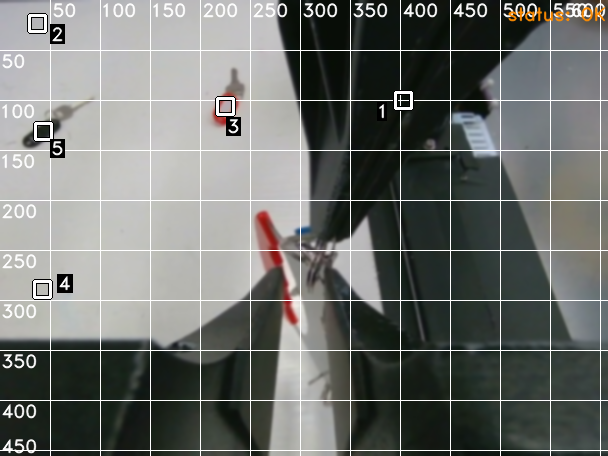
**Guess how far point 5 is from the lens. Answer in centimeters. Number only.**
44.5

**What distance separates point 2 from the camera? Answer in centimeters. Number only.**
54.8

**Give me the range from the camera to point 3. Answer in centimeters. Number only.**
46.2

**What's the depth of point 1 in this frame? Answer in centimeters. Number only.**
9.0

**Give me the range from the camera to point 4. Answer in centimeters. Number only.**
35.6

